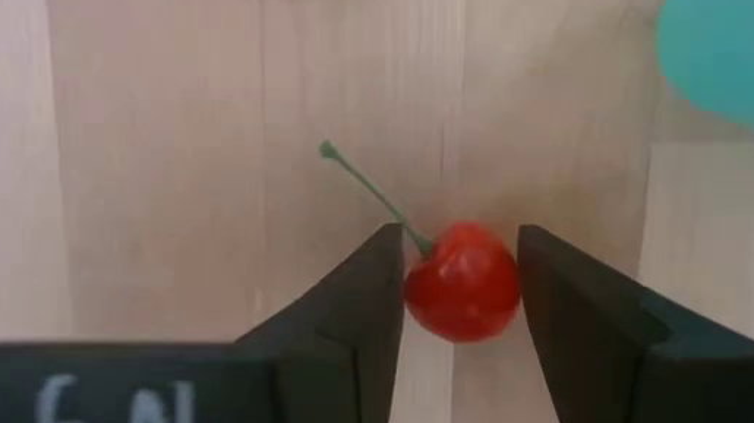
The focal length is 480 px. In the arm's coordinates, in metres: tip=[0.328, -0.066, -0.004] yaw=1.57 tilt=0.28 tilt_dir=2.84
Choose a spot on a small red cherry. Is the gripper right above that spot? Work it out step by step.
Small red cherry: pixel (461, 281)
Spot straight below the gripper: (452, 253)
Error right in the picture ≈ 0.001 m
Error up in the picture ≈ -0.005 m
Picture right, in the arm's axes = (cos(yaw), sin(yaw)) = (cos(1.57), sin(1.57)) = (0.001, 1.000)
Picture up, in the arm's axes = (-sin(yaw), cos(yaw)) = (-1.000, 0.001)
Move = error right × picture right + error up × picture up = 0.001 × (0.001, 1.000) + (-0.005) × (-1.000, 0.001) = (0.005, 0.001) m
Goal = tip + move = (0.328, -0.066) + (0.005, 0.001) = (0.333, -0.065) m
Length of the move = √(0.005² + 0.001²) = 0.005 m
Lined up (within 0.02 m)? 0.005 < 0.02, so yes
